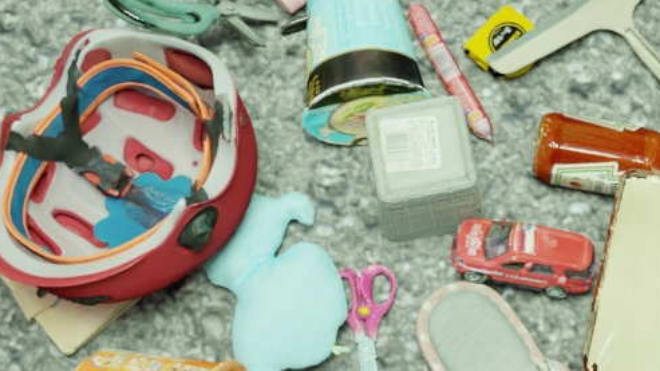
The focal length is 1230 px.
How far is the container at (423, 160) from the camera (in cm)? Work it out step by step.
Edge pixels: (412, 102), (435, 236)
Real size: about 11.2 cm
Size in the image = sqrt((435 - 412)^2 + (236 - 102)^2) = 136 px
Depth = focal length * real size / size in the image = 1230 * 11.2 / 136 = 101.3 cm
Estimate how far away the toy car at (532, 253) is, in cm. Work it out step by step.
Edge pixels: (452, 242), (594, 270)
Real size: about 11.9 cm
Size in the image = sqrt((594 - 452)^2 + (270 - 242)^2) = 145 px
Depth = focal length * real size / size in the image = 1230 * 11.9 / 145 = 100.9 cm
